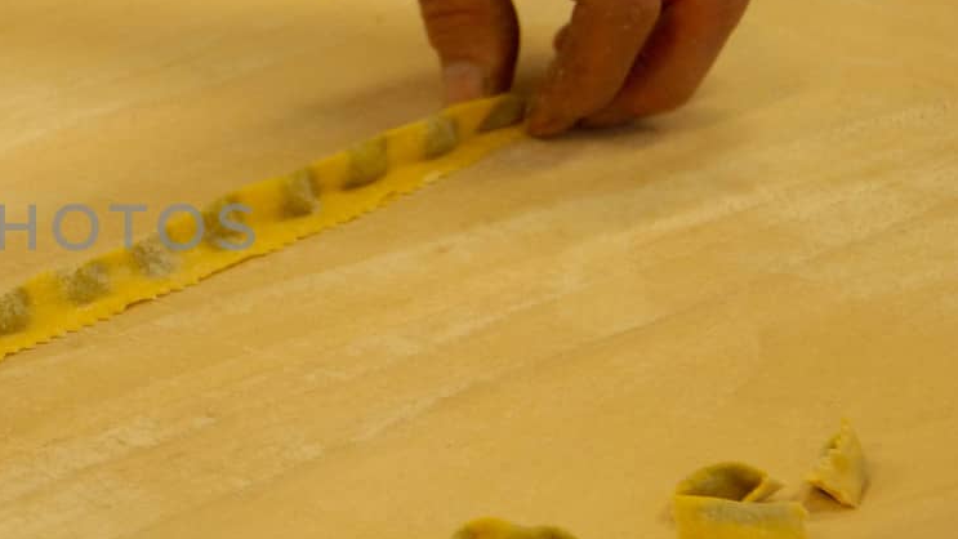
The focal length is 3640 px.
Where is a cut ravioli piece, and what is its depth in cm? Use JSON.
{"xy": [740, 529], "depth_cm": 87.7}
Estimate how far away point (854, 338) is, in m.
0.97
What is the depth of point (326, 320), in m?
0.99
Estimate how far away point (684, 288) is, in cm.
99.6
